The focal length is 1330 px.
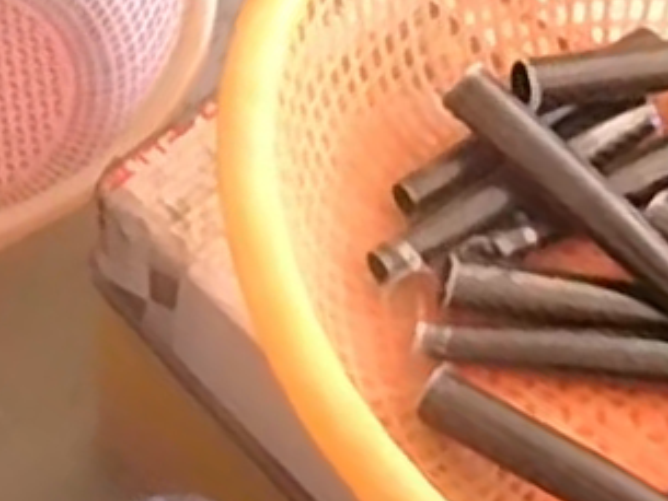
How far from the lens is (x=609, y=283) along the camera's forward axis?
57.0 centimetres

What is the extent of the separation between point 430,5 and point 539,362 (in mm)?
166

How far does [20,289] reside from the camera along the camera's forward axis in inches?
33.78

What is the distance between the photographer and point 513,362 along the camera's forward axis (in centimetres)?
55.5

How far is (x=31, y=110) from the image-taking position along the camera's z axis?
3.103 feet

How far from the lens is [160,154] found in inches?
23.41

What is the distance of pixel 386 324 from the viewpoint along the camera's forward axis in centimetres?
55.8

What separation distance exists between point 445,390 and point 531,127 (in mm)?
119

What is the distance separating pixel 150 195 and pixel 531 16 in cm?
20.1

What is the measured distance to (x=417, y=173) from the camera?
0.59 m

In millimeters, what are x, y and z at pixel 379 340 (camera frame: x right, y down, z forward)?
(19, 37, 555)

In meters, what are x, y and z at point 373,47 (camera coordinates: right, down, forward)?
(0.016, -0.088, 0.580)

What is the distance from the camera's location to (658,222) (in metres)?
0.57

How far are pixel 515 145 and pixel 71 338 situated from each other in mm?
383

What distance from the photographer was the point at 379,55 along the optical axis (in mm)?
587

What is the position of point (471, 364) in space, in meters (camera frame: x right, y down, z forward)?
(0.056, 0.047, 0.554)

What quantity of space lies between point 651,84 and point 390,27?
0.12 m

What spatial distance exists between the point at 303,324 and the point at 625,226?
0.19 m
